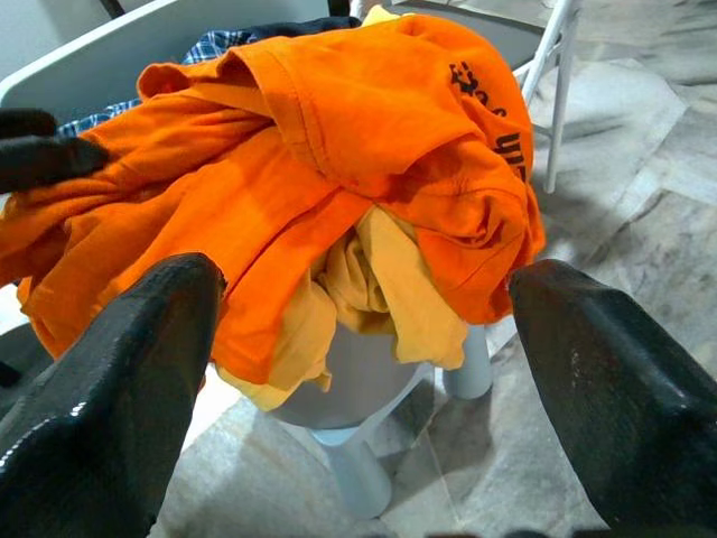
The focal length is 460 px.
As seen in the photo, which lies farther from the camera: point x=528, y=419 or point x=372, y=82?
Farther: point x=528, y=419
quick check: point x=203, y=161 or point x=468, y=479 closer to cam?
Point x=203, y=161 is in front.
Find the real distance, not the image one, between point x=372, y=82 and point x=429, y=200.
Close to 0.069 m.
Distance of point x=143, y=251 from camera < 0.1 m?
no
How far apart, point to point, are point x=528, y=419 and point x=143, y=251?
The distance is about 0.708 m.
